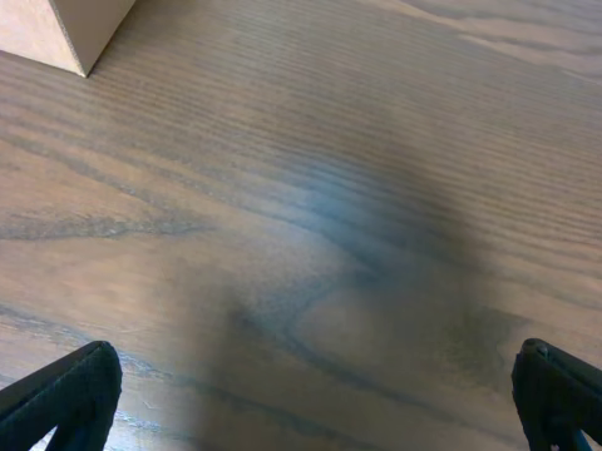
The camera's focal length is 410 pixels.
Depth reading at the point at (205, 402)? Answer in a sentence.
The point at (205, 402) is at a depth of 157 mm.

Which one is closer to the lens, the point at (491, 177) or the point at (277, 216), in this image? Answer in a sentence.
Out of the point at (491, 177) and the point at (277, 216), closest to the camera is the point at (277, 216).

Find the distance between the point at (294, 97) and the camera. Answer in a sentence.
The distance from the camera to the point at (294, 97) is 222 mm.

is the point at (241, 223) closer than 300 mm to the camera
yes

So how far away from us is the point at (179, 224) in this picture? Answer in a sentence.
The distance from the camera to the point at (179, 224) is 184 mm.

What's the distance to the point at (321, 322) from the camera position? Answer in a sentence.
The photo places the point at (321, 322) at a depth of 176 mm.

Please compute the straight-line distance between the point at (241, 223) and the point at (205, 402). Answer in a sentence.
The 3D distance between the point at (241, 223) and the point at (205, 402) comes to 76 mm.

